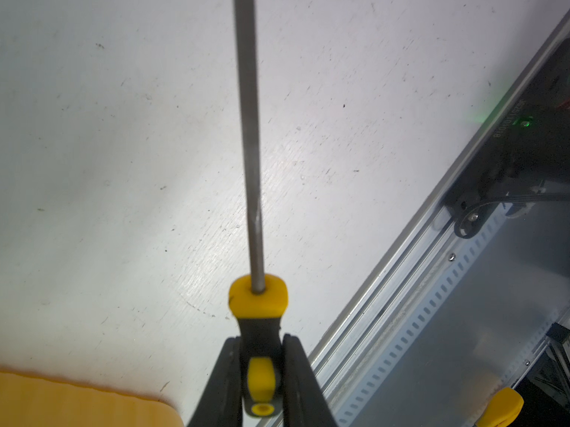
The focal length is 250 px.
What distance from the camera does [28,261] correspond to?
0.13 meters

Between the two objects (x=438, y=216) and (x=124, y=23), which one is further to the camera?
(x=438, y=216)

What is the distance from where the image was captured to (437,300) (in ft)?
1.08

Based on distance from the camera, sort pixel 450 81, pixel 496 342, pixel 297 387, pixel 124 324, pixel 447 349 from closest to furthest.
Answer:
1. pixel 297 387
2. pixel 124 324
3. pixel 450 81
4. pixel 447 349
5. pixel 496 342

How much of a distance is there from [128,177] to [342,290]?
0.676 ft

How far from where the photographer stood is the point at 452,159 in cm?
26.0

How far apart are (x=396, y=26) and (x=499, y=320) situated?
1.496 feet

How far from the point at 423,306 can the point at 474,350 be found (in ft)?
0.64

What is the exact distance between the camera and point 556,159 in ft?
0.81

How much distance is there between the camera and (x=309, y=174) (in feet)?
0.63

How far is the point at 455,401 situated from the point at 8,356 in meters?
0.60

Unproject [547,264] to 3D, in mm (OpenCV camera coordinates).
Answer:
(415, 76, 436)

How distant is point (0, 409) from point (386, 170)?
0.958ft

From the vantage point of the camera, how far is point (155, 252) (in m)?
0.16

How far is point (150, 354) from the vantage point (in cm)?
18.3

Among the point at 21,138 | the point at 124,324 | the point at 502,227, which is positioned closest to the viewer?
the point at 21,138

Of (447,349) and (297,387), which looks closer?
(297,387)

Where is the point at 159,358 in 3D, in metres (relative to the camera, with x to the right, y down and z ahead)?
(-0.097, 0.104, 0.187)

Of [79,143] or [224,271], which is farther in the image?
[224,271]

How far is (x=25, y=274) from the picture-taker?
5.22 inches

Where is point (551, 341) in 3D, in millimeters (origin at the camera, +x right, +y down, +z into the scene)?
(531, 240, 552)

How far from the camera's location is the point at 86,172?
130mm

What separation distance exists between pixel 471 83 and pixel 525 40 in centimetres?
7.2
